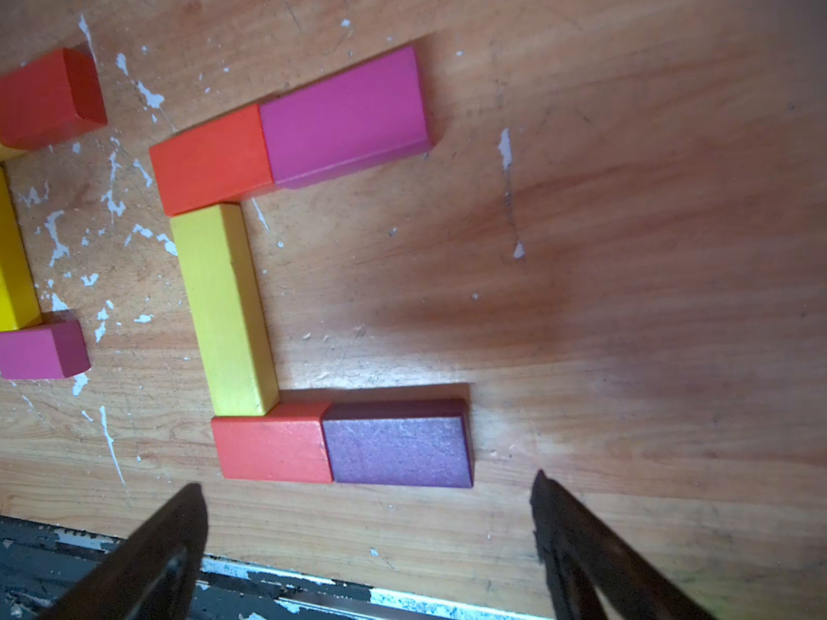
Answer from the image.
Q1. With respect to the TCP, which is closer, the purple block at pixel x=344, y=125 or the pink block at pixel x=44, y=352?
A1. the purple block

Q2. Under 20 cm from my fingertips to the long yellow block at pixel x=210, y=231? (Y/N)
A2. Y

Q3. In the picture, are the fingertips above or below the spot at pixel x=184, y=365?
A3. below

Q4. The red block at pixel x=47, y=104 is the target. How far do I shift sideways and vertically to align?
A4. 15.7 cm to the left and 9.3 cm up

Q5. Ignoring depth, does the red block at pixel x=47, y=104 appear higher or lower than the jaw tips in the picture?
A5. higher

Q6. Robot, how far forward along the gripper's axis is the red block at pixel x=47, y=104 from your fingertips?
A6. 12.5 cm

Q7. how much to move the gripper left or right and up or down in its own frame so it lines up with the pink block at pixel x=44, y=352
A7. 19.0 cm to the left and 2.5 cm down

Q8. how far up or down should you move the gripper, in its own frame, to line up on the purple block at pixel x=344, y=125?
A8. 8.5 cm up

